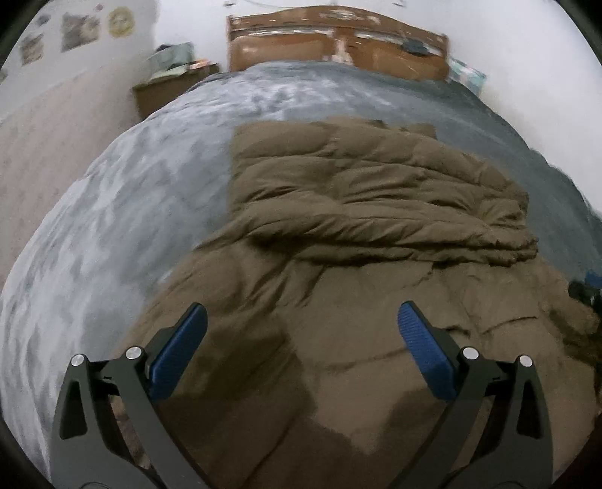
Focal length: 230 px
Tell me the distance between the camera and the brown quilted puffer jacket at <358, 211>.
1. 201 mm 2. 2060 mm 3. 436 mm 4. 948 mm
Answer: 1
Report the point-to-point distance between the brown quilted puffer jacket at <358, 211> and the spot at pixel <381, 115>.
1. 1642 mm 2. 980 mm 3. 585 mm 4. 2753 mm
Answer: 3
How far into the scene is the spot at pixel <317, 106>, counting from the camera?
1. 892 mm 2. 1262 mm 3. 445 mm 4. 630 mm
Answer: 4
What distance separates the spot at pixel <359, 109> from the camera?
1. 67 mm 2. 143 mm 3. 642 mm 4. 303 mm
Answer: 3
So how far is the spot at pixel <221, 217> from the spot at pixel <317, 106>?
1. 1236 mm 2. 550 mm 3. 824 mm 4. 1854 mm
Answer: 2
